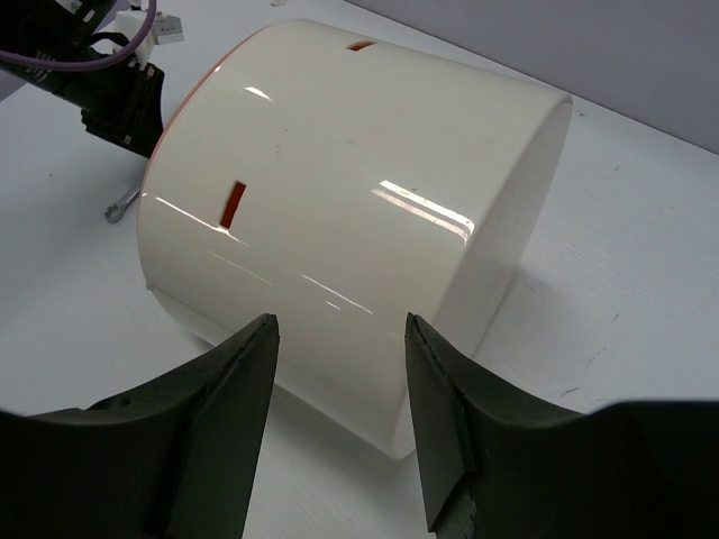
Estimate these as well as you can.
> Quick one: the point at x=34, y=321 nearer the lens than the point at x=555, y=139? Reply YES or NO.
NO
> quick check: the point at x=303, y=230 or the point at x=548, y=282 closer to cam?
The point at x=303, y=230
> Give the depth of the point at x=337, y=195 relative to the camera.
7.5 inches
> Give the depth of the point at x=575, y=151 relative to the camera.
18.2 inches
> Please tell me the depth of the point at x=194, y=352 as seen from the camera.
17.5 inches
